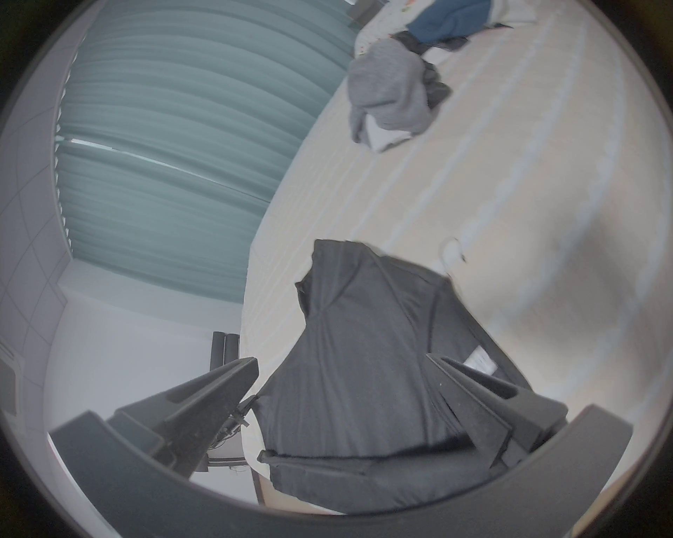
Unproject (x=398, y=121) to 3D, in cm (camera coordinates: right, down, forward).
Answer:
(9.3, -22.3, 21.7)

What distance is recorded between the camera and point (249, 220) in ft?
5.232

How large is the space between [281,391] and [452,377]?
432 millimetres

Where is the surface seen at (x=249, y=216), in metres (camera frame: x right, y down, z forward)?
(-0.817, -0.497, 1.565)

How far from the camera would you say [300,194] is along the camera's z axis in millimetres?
656

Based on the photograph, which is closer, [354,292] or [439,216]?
[439,216]

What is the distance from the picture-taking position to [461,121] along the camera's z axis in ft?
0.564

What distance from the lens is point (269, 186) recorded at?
4.612 feet

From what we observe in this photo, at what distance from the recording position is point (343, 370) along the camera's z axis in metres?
0.240

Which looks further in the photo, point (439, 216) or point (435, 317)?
point (439, 216)

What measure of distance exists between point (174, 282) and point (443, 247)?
2753 millimetres

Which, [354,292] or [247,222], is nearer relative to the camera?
[354,292]

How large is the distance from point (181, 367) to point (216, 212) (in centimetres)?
180.7

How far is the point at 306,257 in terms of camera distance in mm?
453

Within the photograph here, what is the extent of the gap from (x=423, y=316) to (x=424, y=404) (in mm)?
88

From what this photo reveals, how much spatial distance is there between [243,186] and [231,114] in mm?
589

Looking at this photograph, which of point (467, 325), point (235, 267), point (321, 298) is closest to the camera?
point (467, 325)

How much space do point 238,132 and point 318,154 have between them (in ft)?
3.173

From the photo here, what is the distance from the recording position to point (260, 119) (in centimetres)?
102.9

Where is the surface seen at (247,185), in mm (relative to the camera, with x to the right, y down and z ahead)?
(-747, -713, 1354)

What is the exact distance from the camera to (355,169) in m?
0.361

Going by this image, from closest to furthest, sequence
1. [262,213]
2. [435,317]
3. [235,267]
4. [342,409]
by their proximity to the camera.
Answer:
[435,317]
[342,409]
[262,213]
[235,267]

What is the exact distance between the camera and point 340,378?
240 mm
